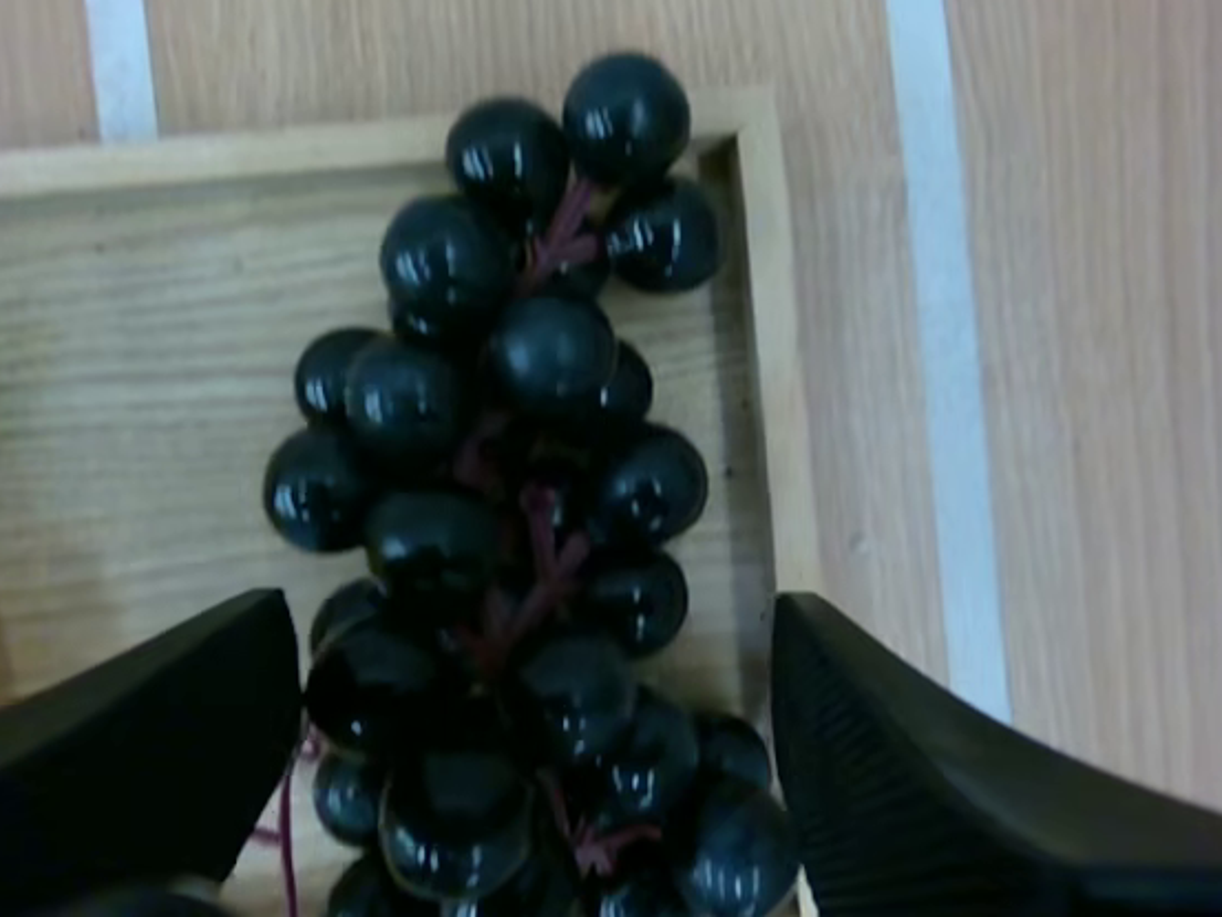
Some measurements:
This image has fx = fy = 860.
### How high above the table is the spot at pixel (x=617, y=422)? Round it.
about 3 centimetres

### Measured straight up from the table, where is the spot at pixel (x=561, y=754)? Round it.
about 6 centimetres

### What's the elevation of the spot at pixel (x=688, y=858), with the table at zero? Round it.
about 5 centimetres

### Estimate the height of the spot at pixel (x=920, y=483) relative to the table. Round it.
about 0 centimetres

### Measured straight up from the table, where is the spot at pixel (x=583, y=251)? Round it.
about 4 centimetres

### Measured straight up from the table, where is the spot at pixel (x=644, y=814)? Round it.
about 5 centimetres

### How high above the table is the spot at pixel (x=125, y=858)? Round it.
about 10 centimetres

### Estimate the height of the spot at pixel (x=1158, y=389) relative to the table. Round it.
about 0 centimetres

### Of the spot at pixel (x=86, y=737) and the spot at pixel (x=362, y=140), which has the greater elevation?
the spot at pixel (x=86, y=737)

